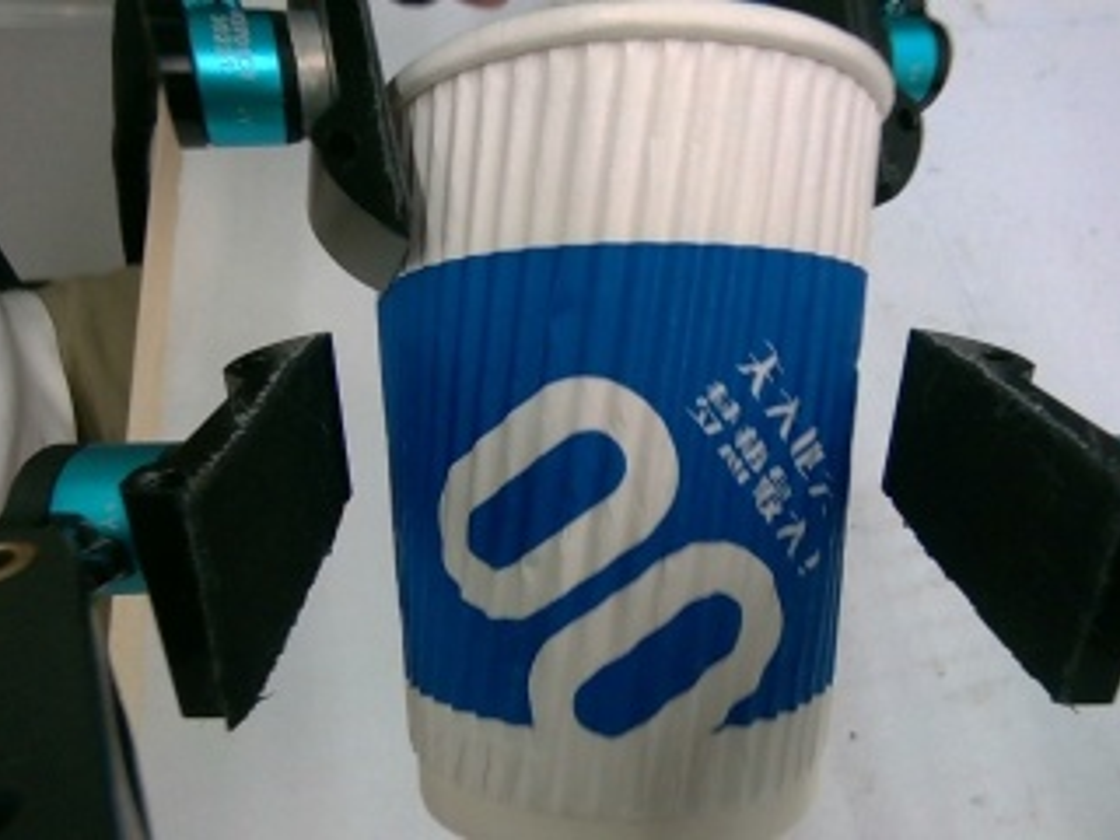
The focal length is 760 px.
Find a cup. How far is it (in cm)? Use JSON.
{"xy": [621, 306], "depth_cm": 7.8}
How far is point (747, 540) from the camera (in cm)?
8.5
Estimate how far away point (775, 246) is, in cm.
8.0
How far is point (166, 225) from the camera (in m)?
0.281
